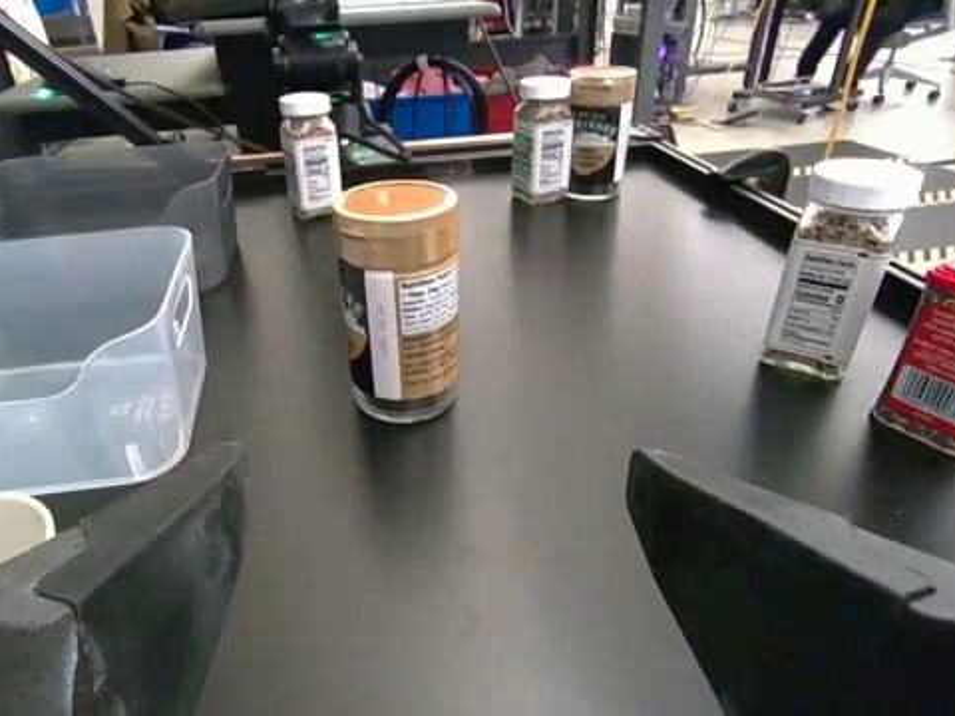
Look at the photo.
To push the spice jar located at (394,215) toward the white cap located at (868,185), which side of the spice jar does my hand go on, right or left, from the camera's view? left
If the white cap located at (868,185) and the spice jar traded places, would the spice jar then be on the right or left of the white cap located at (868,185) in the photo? right
